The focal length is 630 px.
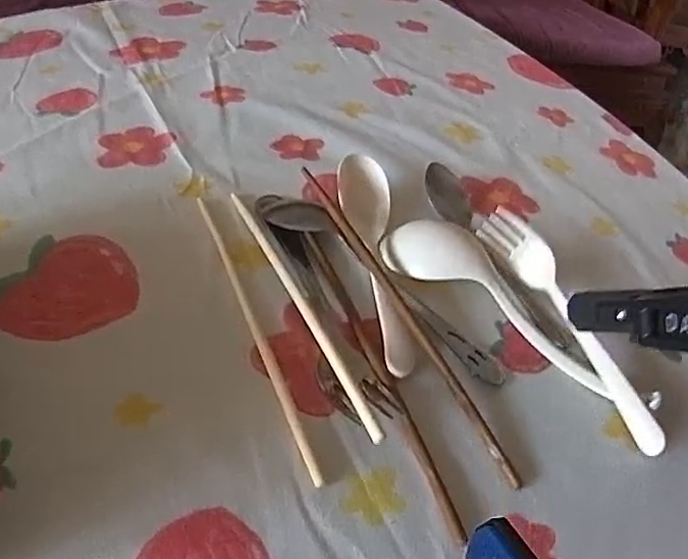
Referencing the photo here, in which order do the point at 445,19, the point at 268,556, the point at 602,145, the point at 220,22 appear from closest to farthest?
the point at 268,556 → the point at 602,145 → the point at 220,22 → the point at 445,19

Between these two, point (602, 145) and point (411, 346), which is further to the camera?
point (602, 145)

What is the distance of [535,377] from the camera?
29.5 centimetres

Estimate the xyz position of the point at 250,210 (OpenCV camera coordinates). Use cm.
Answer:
(-5.4, -4.0, 36.1)

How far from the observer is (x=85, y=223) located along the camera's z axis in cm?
33.7

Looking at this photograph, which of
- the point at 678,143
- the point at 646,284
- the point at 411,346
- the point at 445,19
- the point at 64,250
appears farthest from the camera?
the point at 678,143

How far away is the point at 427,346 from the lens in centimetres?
29.4

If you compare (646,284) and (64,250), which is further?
(646,284)

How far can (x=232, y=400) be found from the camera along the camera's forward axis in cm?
26.2

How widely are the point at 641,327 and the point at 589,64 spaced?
1.007m

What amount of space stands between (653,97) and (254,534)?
1.318 metres

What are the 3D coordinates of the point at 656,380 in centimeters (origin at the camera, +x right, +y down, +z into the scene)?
(17.1, 4.8, 30.6)

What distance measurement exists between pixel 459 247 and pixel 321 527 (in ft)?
0.540

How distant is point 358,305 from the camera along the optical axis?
31.4 cm

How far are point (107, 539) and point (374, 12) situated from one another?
24.28 inches

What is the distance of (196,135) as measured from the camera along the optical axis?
1.374 ft

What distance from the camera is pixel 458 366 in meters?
0.293

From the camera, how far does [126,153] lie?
1.296 ft

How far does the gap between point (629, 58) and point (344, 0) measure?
0.695 metres

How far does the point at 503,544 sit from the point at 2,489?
20.0 centimetres

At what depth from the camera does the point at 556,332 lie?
1.048 ft

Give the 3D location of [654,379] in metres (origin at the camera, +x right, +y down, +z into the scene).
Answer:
(0.170, 0.048, 0.306)

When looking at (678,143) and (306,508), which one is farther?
(678,143)
